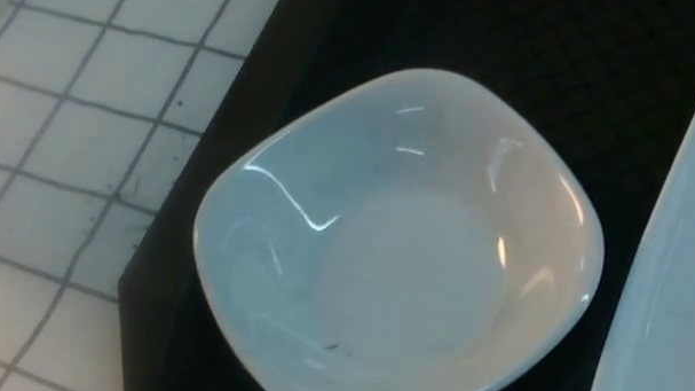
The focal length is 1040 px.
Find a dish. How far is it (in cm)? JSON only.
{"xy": [397, 241], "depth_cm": 38.3}
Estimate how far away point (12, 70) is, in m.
0.46
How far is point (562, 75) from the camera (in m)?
0.40
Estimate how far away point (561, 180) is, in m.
0.36
